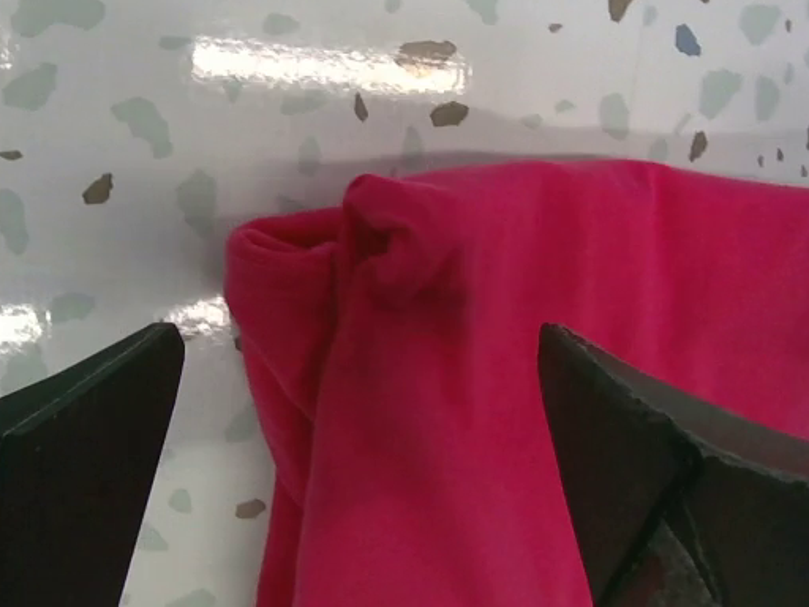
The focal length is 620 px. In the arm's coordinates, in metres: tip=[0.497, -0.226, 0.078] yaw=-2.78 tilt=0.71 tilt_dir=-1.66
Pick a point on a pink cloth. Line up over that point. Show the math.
Pink cloth: at (392, 307)
Spot straight below the gripper: (340, 316)
Offset right in the picture ≈ 0.013 m
Offset up in the picture ≈ 0.003 m
Picture right, in the arm's axes = (cos(yaw), sin(yaw)) = (cos(-2.78), sin(-2.78)) = (-0.935, -0.354)
Picture up, in the arm's axes = (-sin(yaw), cos(yaw)) = (0.354, -0.935)
Move = offset right × picture right + offset up × picture up = 0.013 × (-0.935, -0.354) + 0.003 × (0.354, -0.935) = (-0.011, -0.007) m
Target = tip + move = (0.497, -0.226) + (-0.011, -0.007) = (0.486, -0.233) m
Length of the move = √((-0.011)² + (-0.007)²) = 0.013 m
Lined up before moving (within 0.02 m)? 0.013 < 0.02, so yes
